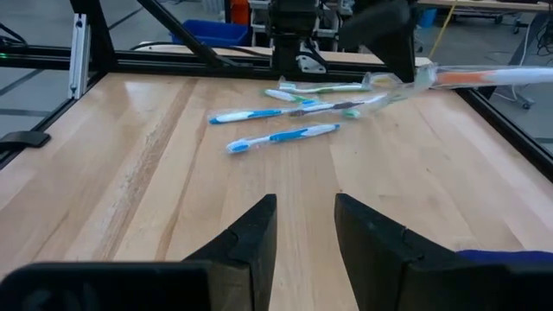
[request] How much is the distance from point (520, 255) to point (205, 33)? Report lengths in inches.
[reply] 92.5
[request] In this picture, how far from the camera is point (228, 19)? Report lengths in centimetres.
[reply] 242.1
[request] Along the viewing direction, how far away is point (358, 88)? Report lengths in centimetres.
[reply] 55.2
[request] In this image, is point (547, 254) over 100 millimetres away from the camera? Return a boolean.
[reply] true
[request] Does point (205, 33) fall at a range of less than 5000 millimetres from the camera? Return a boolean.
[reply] true
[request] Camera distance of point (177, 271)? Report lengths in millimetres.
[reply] 34
